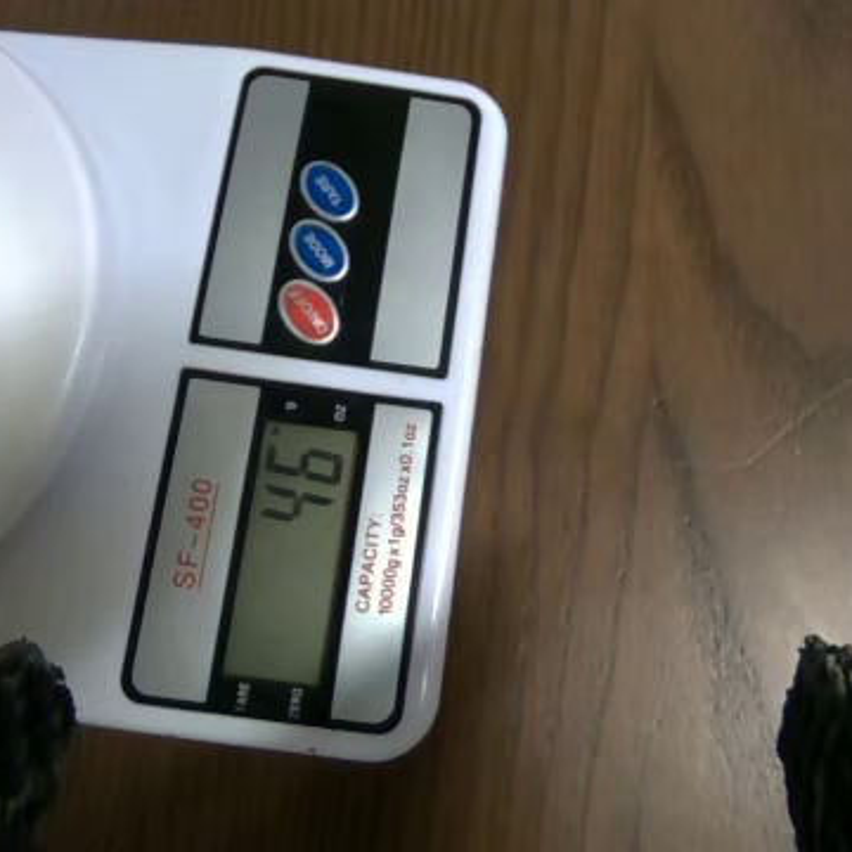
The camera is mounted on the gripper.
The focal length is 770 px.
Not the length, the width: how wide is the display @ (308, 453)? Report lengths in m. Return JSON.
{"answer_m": 0.020}
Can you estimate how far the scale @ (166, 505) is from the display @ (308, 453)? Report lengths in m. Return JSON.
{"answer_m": 0.031}
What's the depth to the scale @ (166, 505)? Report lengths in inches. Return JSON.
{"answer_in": 6.2}
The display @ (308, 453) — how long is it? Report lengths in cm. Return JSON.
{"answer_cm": 5.1}
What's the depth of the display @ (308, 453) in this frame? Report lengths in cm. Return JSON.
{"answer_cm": 16.1}
